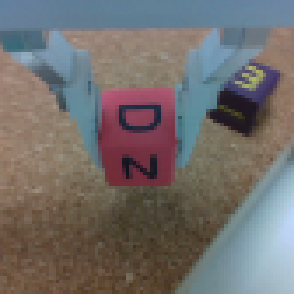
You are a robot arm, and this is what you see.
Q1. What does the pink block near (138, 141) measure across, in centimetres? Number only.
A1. 3.3

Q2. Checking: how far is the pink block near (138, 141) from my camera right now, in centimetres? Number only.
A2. 17.1

